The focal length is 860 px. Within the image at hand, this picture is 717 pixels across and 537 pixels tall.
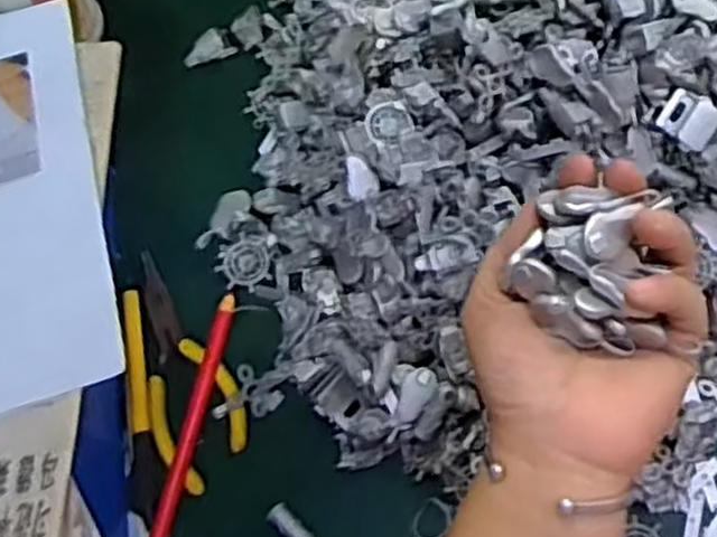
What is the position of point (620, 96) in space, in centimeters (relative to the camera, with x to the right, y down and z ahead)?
(13.6, -9.0, 43.0)

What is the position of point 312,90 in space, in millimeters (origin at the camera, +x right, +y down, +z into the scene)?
(-25, -102, 499)

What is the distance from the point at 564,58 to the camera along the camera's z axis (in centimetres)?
44.2

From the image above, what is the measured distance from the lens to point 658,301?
11.74 inches

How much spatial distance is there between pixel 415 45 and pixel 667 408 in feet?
0.843

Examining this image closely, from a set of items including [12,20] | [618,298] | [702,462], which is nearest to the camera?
[618,298]

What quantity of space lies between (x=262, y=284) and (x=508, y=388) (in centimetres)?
22.0

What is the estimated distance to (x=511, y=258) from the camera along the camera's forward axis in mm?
330

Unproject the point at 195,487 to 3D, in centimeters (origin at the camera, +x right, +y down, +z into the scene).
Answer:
(-8.1, 11.2, 46.9)

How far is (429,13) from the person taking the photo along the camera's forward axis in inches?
18.47

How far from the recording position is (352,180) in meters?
0.474

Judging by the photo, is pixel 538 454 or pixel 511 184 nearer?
pixel 538 454

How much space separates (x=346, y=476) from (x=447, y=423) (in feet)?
0.202

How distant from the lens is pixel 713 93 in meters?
0.430

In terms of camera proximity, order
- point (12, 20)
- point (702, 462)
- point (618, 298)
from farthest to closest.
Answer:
point (12, 20), point (702, 462), point (618, 298)

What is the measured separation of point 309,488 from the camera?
0.466 m

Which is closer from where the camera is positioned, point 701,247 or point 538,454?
point 538,454

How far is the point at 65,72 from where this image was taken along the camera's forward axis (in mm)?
471

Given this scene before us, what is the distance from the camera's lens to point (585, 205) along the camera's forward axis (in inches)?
12.35

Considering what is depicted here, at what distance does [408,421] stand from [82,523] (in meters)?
0.152

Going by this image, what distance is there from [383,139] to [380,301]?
0.284ft
